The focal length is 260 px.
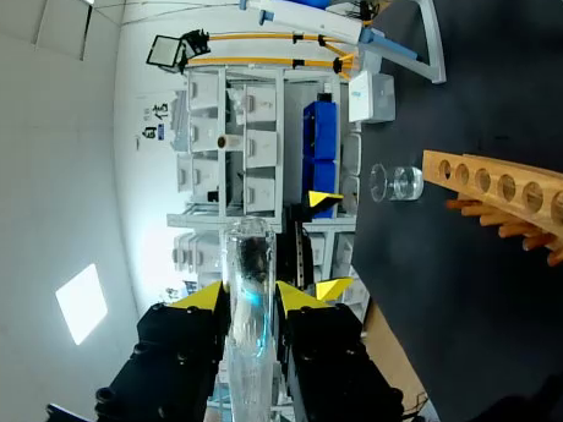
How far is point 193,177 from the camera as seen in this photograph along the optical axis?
190.4cm

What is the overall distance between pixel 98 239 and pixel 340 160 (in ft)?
7.797

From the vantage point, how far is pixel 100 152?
1.997 metres

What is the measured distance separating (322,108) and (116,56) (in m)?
2.201

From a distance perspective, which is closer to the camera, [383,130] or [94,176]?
[383,130]

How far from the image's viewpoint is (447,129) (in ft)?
1.048

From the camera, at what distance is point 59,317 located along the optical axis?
138.4cm

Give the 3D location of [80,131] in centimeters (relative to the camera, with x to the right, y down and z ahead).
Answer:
(-171.7, -66.2, 164.5)

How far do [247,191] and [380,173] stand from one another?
152.8 centimetres

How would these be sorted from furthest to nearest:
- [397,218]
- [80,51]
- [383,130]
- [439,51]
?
[80,51]
[383,130]
[397,218]
[439,51]

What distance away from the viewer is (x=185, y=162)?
6.208ft

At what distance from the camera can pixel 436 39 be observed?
0.915 ft

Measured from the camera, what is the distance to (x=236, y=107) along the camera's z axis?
5.233 feet

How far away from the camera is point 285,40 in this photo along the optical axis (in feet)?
6.565

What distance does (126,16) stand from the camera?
181.2 centimetres

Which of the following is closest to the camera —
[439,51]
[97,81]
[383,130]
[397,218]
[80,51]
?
[439,51]

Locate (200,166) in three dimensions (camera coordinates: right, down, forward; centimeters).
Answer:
(-62.3, -33.7, 189.7)

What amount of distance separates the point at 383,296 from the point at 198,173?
169.4 centimetres

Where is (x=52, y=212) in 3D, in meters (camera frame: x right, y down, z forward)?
(-1.731, 0.052, 1.393)

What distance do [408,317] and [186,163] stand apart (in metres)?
1.859

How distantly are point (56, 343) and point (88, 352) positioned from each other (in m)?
0.509

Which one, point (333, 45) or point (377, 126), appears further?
point (333, 45)

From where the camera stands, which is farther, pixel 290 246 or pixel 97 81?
pixel 97 81
